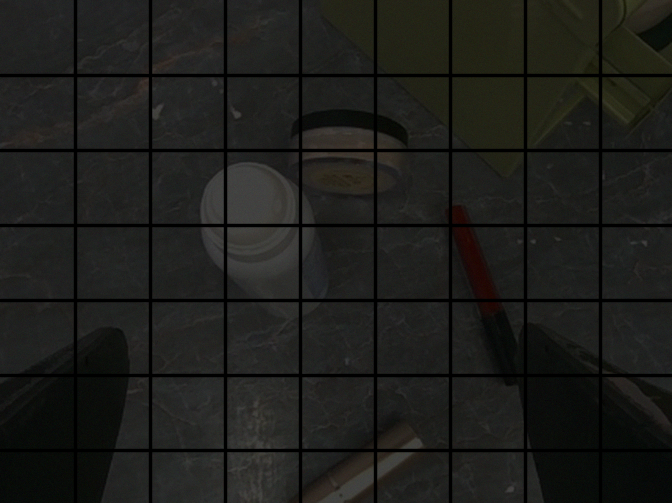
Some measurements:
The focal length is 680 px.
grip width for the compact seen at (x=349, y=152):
2.4 inches
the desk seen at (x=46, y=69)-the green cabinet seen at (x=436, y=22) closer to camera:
the green cabinet
